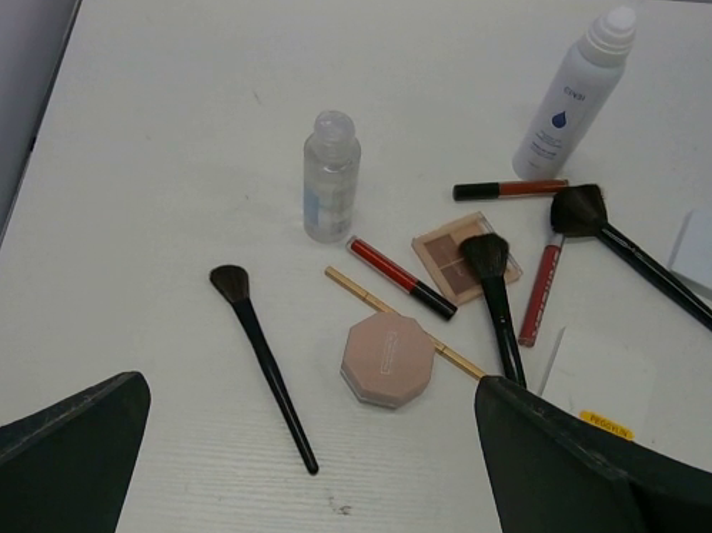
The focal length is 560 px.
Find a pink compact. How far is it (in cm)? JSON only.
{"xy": [387, 365], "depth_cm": 38.9}
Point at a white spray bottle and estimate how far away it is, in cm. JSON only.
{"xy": [590, 73], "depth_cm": 38.7}
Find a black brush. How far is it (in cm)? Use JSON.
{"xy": [229, 277], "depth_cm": 43.3}
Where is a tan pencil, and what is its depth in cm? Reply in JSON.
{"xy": [470, 368], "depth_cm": 41.7}
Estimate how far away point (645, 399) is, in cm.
41.0
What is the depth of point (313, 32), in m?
0.563
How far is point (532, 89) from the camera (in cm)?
54.3
